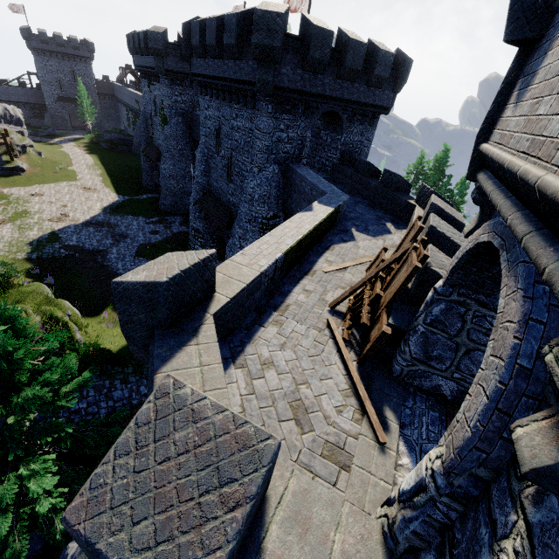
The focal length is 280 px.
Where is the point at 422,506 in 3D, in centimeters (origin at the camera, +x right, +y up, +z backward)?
(123, -195, -241)

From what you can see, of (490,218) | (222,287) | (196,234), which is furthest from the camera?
(196,234)

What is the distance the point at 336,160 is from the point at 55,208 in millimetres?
29702

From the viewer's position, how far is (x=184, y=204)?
3447cm

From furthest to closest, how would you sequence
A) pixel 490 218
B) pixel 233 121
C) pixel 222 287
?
pixel 233 121, pixel 222 287, pixel 490 218

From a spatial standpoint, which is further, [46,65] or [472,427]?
[46,65]

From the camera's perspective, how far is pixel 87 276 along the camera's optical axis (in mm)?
21891

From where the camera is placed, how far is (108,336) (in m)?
16.5

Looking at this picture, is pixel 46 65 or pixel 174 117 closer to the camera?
pixel 174 117

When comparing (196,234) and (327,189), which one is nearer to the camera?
(327,189)

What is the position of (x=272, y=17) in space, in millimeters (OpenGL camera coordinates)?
(-333, 11790, -12555)

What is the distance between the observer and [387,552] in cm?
274

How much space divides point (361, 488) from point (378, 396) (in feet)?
5.64

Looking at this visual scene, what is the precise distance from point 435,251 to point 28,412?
39.9 feet

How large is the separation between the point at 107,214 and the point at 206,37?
21.7m

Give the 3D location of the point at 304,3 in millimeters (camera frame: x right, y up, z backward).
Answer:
(2008, 22300, -22547)

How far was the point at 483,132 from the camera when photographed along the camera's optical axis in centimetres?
437

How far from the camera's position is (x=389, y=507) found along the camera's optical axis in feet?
9.45

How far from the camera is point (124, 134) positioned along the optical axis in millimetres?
55250

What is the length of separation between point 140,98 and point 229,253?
43566 millimetres

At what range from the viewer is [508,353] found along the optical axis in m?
2.00

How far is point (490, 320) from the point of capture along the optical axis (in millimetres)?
4535

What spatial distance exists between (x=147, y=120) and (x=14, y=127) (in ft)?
69.3
